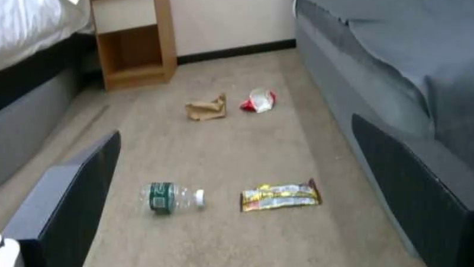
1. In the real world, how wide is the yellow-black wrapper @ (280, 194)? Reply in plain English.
About 57 millimeters, judging by the image.
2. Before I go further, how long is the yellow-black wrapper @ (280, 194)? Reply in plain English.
I make the yellow-black wrapper @ (280, 194) about 206 millimeters.
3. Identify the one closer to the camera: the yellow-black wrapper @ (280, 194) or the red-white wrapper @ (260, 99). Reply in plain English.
The yellow-black wrapper.
